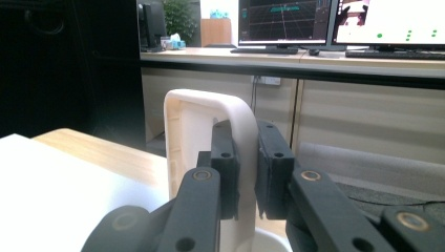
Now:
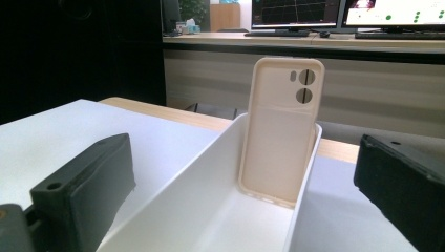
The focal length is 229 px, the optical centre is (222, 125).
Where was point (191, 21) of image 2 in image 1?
[176, 36]
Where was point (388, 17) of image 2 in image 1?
[379, 35]
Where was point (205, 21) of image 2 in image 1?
[195, 35]
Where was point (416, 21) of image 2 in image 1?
[408, 40]
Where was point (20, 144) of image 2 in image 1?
out of view
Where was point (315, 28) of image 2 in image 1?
[304, 45]
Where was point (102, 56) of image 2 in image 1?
[76, 73]
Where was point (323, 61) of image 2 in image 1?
[313, 80]
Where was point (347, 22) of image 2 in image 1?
[337, 40]
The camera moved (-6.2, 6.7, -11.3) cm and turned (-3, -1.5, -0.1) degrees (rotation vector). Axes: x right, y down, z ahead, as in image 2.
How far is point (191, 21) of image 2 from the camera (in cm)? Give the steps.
Same point in image 1: (176, 36)
Lens distortion: small
Corrected for the turn = (176, 36) rotated by (3, 1.5, 0.1) degrees = (181, 22)
Disparity in x = 181 - 191 = -10 px
Pixels from centre = 181 - 222 = -41 px
Depth = (focal length * move right - pixels from centre * move ahead) / disparity = (229 * (-6.2) - (-41) * (-11.3)) / (-10) = (-1419.8 - 463.3) / (-10) = -1883.1 / (-10) = 188.3 cm
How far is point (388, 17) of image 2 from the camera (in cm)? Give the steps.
Same point in image 1: (379, 35)
Lens distortion: small
Corrected for the turn = (379, 35) rotated by (3, 1.5, 0.1) degrees = (392, 19)
Disparity in x = 392 - 388 = 4 px, too small to triangulate
Estimated depth: about 131.6 cm
